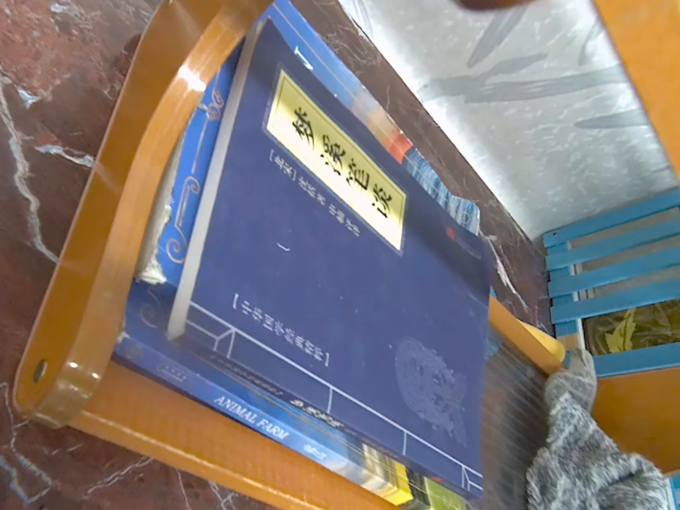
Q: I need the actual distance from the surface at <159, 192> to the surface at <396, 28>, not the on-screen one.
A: 390 mm.
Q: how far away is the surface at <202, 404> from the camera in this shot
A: 149 mm.
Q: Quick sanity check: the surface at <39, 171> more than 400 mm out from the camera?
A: No.
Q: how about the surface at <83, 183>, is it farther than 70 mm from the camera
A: Yes.
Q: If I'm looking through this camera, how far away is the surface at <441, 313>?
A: 256 mm.
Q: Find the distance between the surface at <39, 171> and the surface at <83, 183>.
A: 17 mm.
